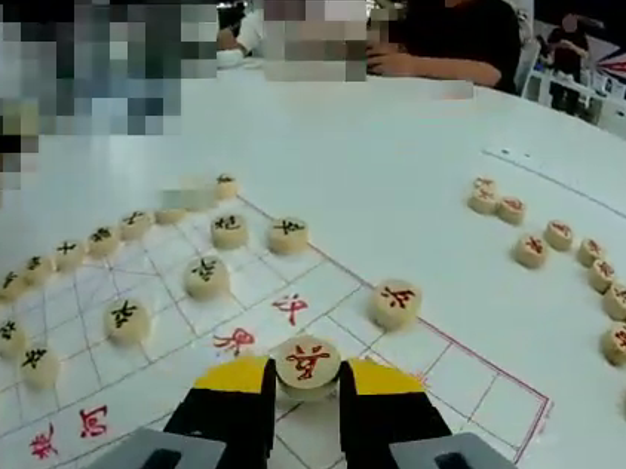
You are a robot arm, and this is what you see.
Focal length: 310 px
With pixel (254, 339) as zero, what's the depth of pixel (45, 220), in m? Tell me briefly. -> 0.090 m farther.
With pixel (209, 236) as zero, what's the depth of pixel (85, 199), in m? Tell me briefly. -> 0.053 m farther.
With pixel (106, 359) as zero, what's the depth of pixel (138, 138), in m? Tell me briefly. -> 0.290 m farther.
What is the distance between the camera and pixel (347, 106), in m? Tell me briefly. -> Estimated at 0.510 m.
